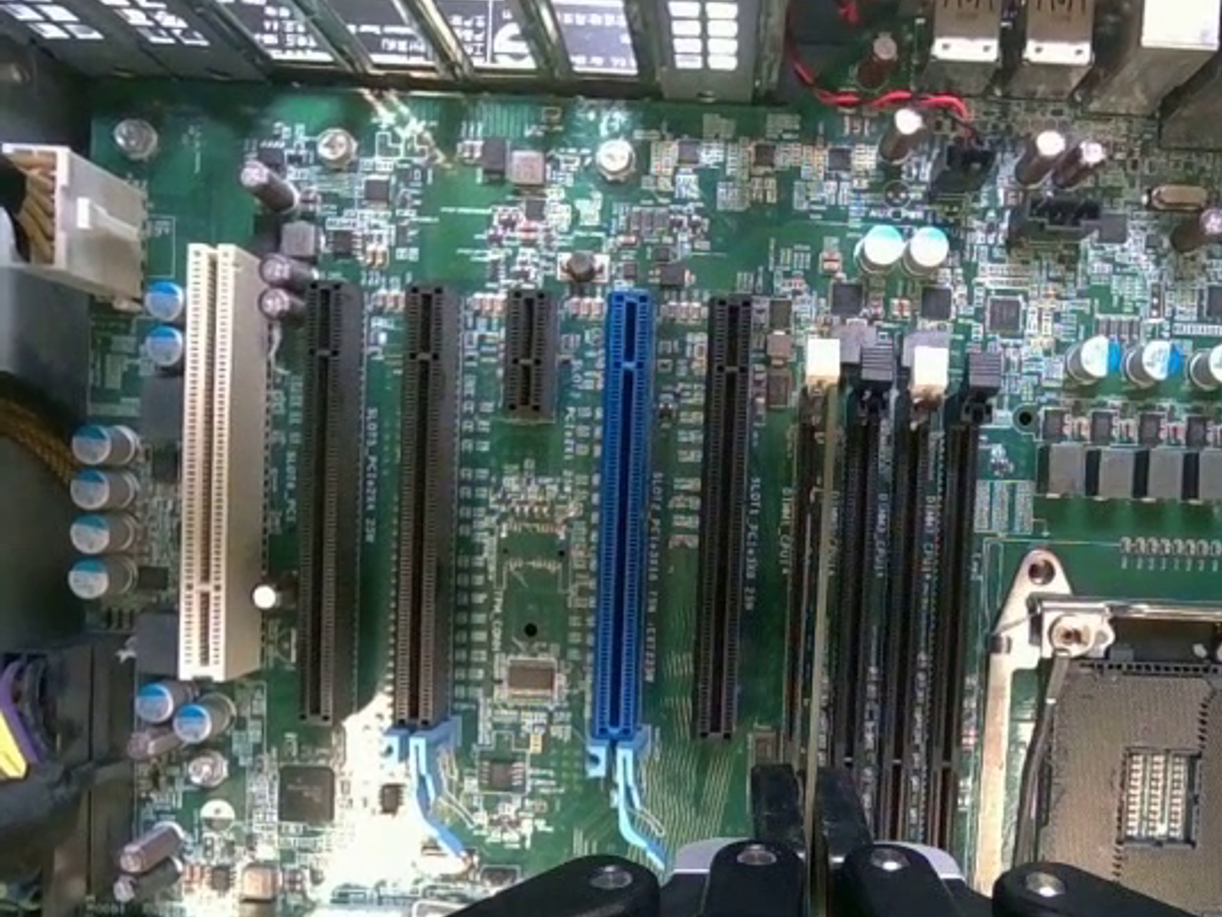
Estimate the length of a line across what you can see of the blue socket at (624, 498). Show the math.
True size ≈ 9.0 cm
Endpoints: (615, 740), (632, 290)
Size in the image = √((632 - 615)² + (740 - 290)²) = 450 px
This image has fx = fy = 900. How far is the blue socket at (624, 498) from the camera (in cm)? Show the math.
Depth = focal length × true size / size in the image = 900 × 9.0 / 450 = 18.0 cm
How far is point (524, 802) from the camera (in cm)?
18.9
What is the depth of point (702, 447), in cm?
18.7
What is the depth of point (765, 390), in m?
0.19
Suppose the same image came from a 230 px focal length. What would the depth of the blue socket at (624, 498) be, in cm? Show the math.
Depth = focal length × true size / size in the image = 230 × 9.0 / 450 = 4.6 cm
